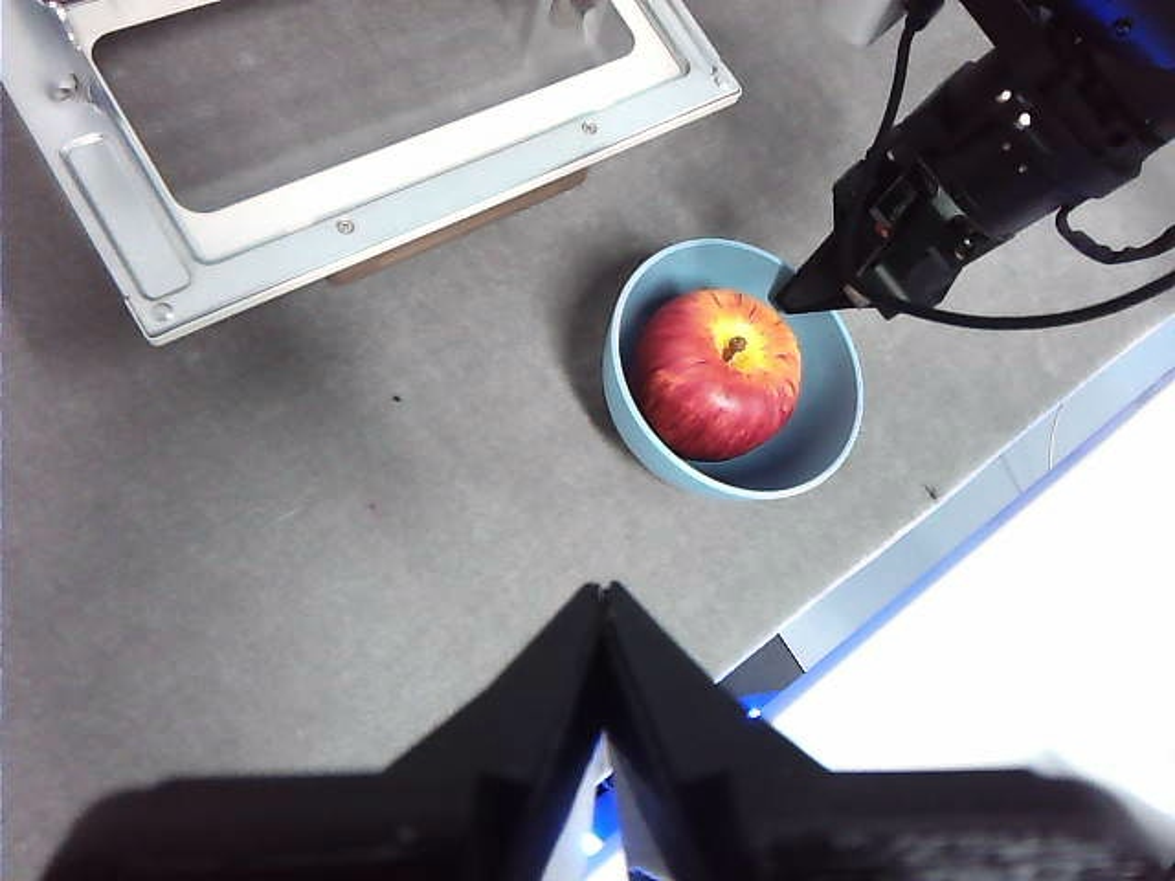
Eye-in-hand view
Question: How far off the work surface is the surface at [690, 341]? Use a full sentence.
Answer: Relative to the work surface, the height of the surface at [690, 341] is 6.0 centimeters.

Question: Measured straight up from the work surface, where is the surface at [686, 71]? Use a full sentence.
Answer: Measured up from the work surface, the surface at [686, 71] is at 4.5 centimeters.

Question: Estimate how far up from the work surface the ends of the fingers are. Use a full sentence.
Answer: The fingertips are 24.1 centimeters off the work surface.

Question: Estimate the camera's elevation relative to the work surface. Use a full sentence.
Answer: The camera is 36.2 centimeters above the work surface.

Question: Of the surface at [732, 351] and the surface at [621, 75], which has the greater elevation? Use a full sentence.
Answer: The one that's higher is the surface at [732, 351].

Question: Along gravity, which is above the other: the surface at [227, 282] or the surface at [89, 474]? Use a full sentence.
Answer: The one that's higher is the surface at [227, 282].

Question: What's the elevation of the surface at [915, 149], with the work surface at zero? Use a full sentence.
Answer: Measured up from the work surface, the surface at [915, 149] is at 12.9 centimeters.

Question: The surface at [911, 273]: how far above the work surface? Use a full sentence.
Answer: Measured up from the work surface, the surface at [911, 273] is at 9.8 centimeters.

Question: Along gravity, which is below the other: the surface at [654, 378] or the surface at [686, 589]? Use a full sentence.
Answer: The one that's lower is the surface at [686, 589].

